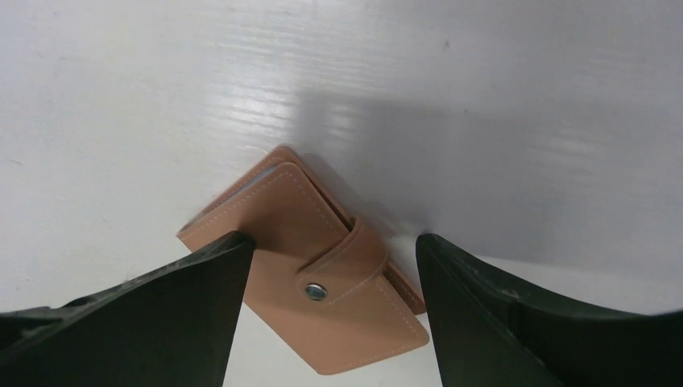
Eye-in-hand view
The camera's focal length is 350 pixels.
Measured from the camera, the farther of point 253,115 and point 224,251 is point 253,115.
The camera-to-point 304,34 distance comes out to 117 mm.
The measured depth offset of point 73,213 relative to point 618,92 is 79 mm.
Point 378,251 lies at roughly 146 mm from the camera.
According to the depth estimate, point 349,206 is 150 mm from the camera.
